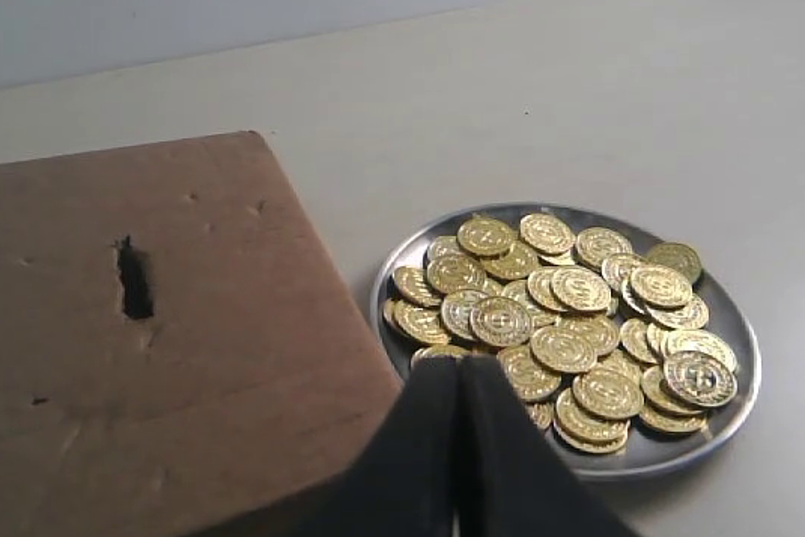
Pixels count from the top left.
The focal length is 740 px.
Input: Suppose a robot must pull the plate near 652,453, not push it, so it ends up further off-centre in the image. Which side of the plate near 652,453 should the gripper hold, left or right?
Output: right
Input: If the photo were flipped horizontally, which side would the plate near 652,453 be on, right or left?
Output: left
